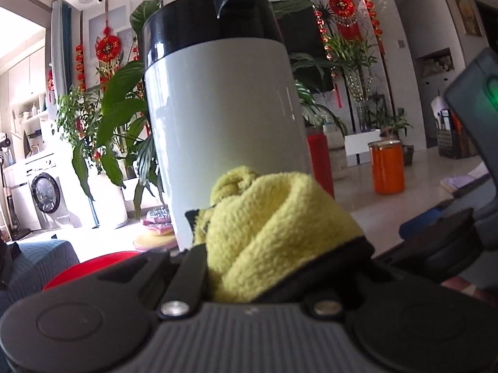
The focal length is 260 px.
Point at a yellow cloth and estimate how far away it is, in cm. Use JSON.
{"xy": [264, 227], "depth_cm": 8.0}
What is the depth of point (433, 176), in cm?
54.7
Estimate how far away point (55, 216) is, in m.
2.73
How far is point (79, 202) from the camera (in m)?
2.51
